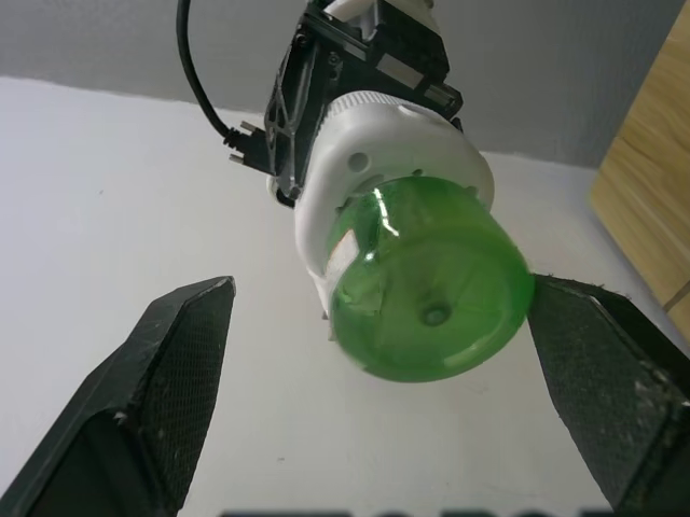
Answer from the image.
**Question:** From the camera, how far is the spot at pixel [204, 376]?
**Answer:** roughly 3.1 inches

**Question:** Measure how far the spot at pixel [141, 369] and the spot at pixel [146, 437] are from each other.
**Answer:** roughly 0.4 inches

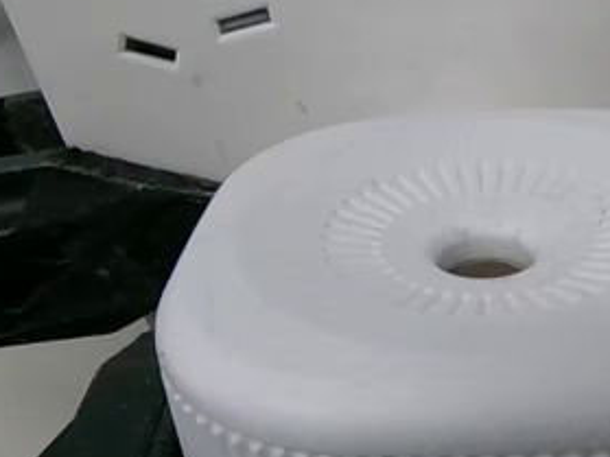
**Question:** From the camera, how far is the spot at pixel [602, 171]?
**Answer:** roughly 3.2 inches

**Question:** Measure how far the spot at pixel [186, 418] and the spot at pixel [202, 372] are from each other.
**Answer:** roughly 0.2 inches

